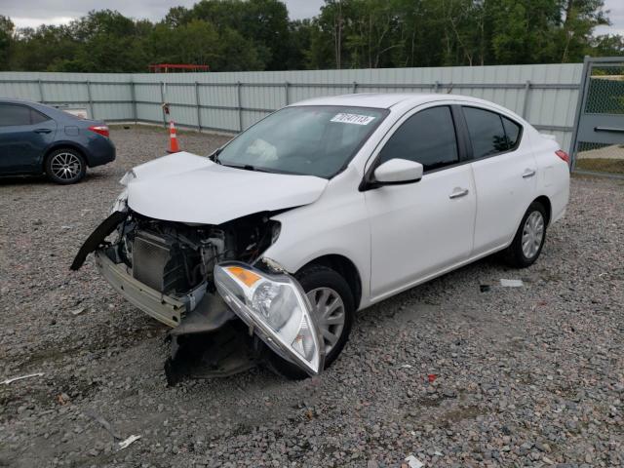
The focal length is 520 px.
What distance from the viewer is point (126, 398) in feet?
10.6

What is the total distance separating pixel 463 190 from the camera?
4.26 metres

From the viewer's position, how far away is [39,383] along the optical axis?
342cm

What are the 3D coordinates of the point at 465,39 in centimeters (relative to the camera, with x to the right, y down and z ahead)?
(1746, -2212, 5925)

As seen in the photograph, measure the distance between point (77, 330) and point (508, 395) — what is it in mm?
3233

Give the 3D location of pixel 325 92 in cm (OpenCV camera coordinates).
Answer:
(41, -438, 1609)

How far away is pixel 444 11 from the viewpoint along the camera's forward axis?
204 feet

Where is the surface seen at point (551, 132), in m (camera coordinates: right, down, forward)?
(5.31, -2.26, 11.55)

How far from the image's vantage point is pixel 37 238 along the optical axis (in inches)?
260

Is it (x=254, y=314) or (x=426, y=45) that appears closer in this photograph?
(x=254, y=314)

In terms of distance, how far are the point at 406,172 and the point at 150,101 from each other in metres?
22.1

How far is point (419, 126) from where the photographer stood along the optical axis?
161 inches

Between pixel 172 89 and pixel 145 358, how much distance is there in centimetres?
2004

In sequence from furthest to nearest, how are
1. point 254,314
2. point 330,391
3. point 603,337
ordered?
point 603,337 → point 330,391 → point 254,314

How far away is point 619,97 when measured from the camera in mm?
10180

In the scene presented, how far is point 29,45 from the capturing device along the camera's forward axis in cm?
7544

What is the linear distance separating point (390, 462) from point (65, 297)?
341cm

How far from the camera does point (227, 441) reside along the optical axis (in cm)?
284

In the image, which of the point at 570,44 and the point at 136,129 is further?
the point at 570,44

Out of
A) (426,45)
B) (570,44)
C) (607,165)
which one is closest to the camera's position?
(607,165)

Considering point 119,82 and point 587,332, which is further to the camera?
point 119,82

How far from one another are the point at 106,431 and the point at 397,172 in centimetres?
236

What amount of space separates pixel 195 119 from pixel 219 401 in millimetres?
19055
